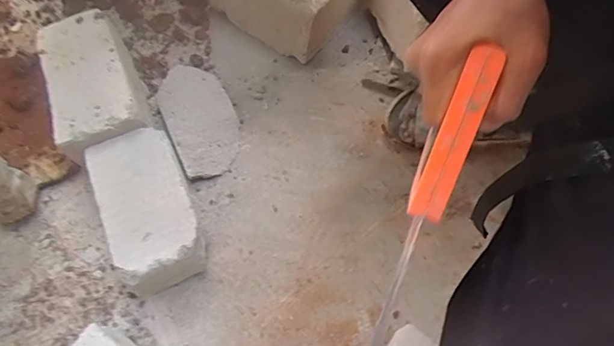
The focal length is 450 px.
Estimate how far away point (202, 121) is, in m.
0.657
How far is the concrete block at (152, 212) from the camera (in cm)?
58.1
